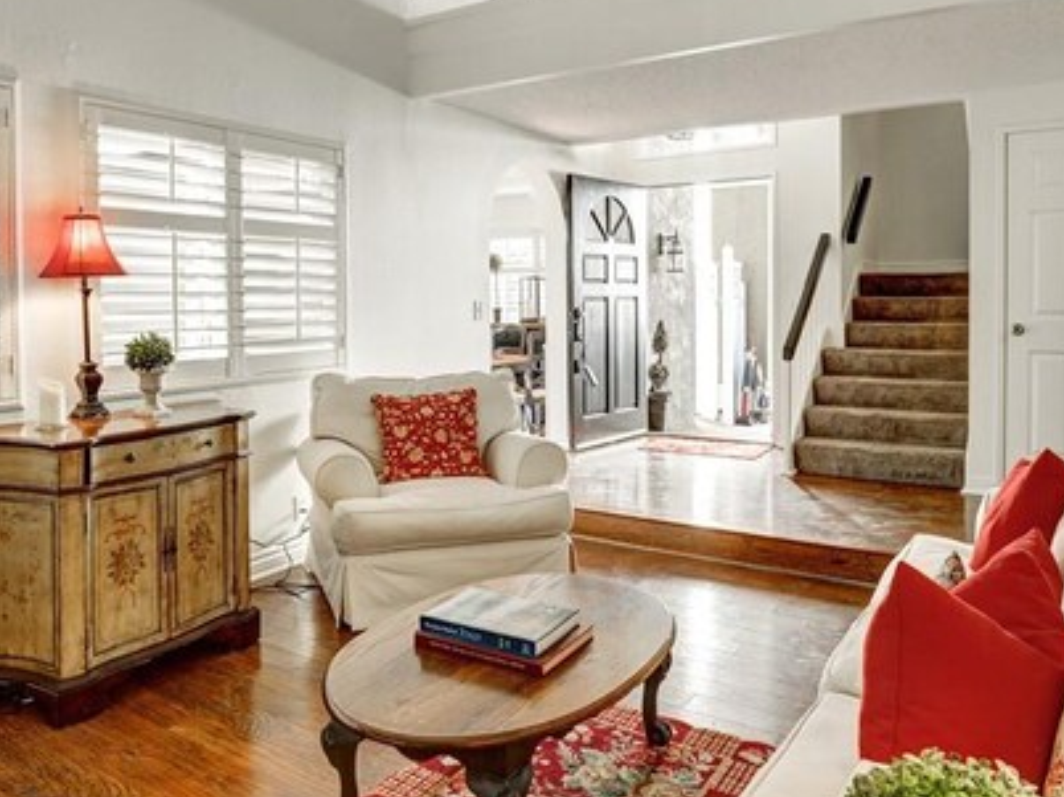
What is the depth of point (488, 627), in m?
2.13
